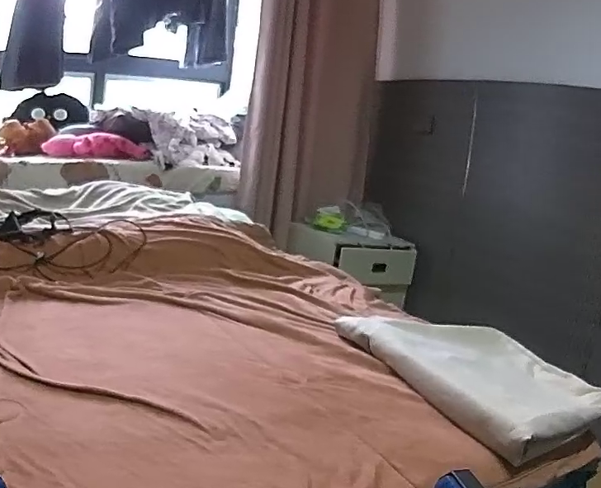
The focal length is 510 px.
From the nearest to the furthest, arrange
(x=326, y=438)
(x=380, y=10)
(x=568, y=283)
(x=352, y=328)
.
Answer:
(x=326, y=438) < (x=352, y=328) < (x=568, y=283) < (x=380, y=10)

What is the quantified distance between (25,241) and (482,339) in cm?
103.5

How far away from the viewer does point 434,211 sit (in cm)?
219.8

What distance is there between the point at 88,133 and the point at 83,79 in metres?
0.750

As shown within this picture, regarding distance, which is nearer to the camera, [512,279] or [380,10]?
[512,279]

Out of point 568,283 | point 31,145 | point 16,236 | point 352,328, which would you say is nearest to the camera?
point 352,328

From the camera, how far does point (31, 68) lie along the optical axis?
2.026 m

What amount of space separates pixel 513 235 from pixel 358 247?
0.635 m

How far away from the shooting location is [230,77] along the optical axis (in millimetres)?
3082

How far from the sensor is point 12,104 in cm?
234.3

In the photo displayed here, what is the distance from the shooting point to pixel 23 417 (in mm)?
513

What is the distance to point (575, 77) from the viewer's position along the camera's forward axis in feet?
5.168

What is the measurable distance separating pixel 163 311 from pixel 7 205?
87.6 cm

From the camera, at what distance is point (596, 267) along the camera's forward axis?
149.0 centimetres

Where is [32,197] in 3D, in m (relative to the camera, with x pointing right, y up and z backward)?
(-0.886, 0.183, -1.543)

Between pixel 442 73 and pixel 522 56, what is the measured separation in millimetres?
447

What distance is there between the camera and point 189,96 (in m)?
3.001

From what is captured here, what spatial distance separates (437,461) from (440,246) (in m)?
1.687

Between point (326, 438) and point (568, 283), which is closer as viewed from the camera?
point (326, 438)

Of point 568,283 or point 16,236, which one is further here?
point 568,283

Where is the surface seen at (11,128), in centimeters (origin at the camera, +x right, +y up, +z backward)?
(-131.4, 59.5, -207.8)

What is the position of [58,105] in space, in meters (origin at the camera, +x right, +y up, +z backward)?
(-1.213, 0.764, -2.367)

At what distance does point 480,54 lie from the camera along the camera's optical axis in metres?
1.960
